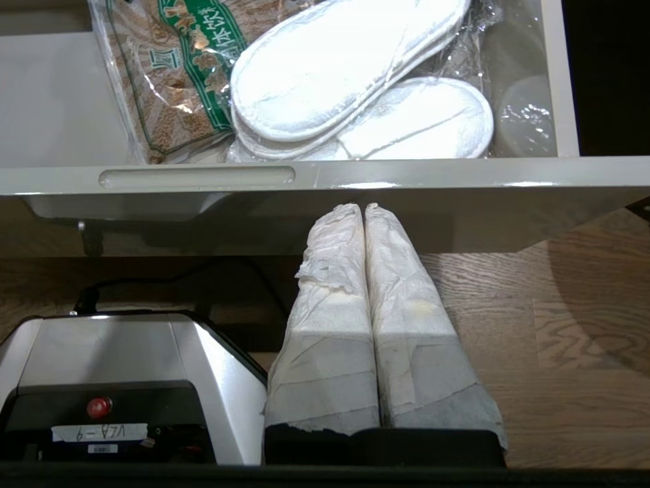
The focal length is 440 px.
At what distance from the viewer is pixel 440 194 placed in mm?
263

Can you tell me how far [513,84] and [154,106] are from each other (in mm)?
353

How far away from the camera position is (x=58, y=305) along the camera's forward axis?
2.869 ft

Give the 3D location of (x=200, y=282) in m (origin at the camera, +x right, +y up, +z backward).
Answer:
(-0.248, -0.078, -0.866)

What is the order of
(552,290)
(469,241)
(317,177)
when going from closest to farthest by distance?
1. (317,177)
2. (469,241)
3. (552,290)

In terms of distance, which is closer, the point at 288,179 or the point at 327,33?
the point at 288,179

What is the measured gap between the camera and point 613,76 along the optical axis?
2.983 feet

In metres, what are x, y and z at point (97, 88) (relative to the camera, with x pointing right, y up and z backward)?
(-0.270, 0.185, -0.513)

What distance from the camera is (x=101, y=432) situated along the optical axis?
0.576 m

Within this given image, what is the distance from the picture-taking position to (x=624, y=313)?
0.824m

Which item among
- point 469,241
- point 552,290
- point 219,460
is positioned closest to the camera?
point 469,241

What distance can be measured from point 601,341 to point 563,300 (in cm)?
10.2

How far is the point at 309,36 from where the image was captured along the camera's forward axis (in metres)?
0.428

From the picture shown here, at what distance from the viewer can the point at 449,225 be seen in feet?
1.064

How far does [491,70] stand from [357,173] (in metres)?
0.260

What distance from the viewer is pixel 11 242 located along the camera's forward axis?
0.367 metres

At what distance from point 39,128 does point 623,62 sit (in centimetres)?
108.0

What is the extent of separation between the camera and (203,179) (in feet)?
0.853

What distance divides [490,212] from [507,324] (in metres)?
0.596

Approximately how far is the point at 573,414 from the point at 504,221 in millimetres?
670

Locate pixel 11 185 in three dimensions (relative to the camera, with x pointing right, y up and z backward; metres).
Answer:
(-0.192, 0.036, -0.264)

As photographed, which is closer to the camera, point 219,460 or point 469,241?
point 469,241

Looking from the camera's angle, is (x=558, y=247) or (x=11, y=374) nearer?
(x=11, y=374)
